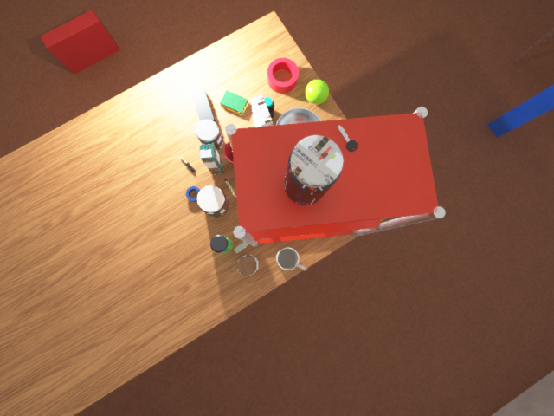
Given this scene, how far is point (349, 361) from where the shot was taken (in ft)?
6.299

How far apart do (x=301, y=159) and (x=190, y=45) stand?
2.160 m

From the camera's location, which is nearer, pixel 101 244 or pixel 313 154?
pixel 313 154

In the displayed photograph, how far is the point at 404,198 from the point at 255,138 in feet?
0.871

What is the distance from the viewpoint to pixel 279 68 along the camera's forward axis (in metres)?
1.173

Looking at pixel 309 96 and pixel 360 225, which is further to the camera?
pixel 309 96

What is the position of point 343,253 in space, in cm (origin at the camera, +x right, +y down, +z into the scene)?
(40.9, 28.1, 201.0)

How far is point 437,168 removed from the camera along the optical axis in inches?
82.68

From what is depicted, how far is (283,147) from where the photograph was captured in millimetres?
544

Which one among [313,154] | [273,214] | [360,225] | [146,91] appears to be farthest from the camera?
[146,91]

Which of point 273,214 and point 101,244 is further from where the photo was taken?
point 101,244

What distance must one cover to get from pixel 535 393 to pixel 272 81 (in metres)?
2.237

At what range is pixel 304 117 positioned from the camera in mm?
1144

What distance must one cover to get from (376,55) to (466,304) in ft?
5.580

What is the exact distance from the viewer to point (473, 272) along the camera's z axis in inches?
79.12

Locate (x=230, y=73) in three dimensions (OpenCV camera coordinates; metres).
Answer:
(-0.168, -0.489, 1.181)

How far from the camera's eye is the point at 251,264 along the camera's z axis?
97.3 centimetres

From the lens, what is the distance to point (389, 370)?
191.8 centimetres

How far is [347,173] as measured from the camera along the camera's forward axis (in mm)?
540

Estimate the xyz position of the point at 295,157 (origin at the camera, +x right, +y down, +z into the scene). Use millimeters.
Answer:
(22, -61, 390)

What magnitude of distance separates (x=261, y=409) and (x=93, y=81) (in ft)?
7.526

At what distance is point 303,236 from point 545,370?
1.940 meters

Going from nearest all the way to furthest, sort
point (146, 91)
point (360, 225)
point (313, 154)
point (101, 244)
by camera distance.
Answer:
point (313, 154) < point (360, 225) < point (101, 244) < point (146, 91)
